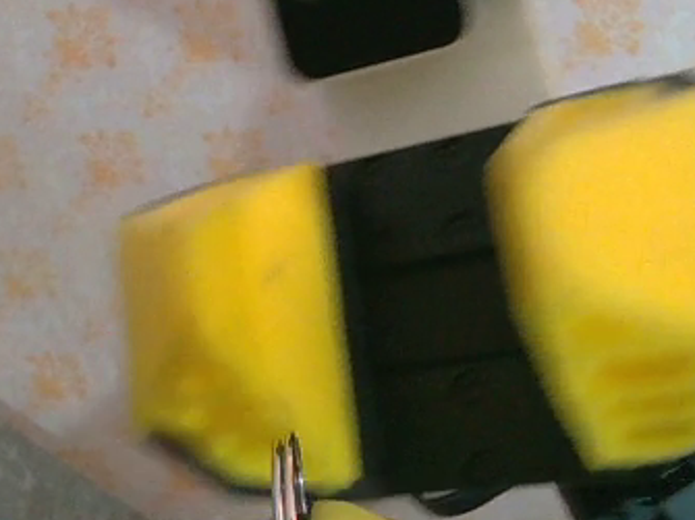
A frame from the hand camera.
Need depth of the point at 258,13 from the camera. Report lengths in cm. ~58.0 cm.
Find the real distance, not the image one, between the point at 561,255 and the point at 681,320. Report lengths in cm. ~1.6 cm.
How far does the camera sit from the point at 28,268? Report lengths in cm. ~64.5 cm.
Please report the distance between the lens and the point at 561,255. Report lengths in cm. ~8.3 cm.
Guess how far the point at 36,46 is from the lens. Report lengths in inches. ~22.9 in.
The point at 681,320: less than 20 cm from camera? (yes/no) Yes.
